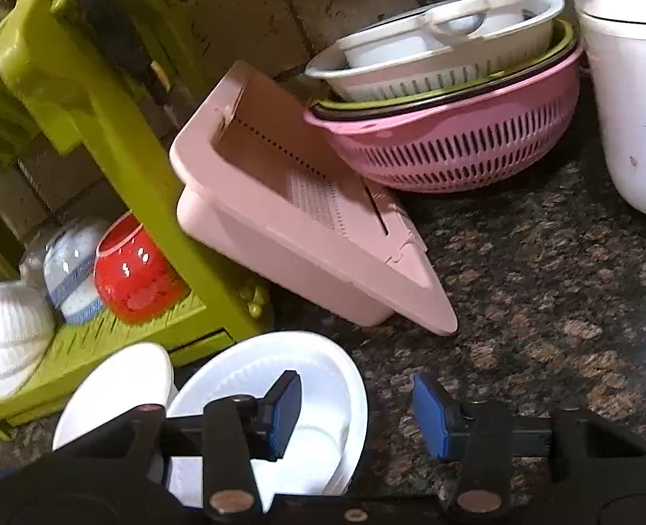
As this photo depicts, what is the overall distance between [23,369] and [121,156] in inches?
12.77

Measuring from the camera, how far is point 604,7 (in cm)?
16.2

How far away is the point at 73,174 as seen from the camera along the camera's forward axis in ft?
1.787

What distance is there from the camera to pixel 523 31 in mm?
247

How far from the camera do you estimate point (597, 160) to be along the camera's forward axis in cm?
33.2

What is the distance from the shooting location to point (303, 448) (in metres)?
0.247

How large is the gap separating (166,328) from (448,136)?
26.3 centimetres

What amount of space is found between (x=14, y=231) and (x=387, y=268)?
26.06 inches

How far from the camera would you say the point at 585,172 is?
330 millimetres

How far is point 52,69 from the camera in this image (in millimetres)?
171

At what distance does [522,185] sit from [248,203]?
272mm

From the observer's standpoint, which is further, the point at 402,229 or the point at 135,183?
the point at 402,229

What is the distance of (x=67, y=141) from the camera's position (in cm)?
25.0

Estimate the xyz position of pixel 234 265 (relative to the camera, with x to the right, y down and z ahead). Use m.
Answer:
(-0.066, 0.002, 0.313)

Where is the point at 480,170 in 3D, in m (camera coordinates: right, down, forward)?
(0.124, -0.074, 0.315)

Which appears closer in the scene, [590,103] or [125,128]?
[125,128]

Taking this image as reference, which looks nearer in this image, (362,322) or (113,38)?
(113,38)
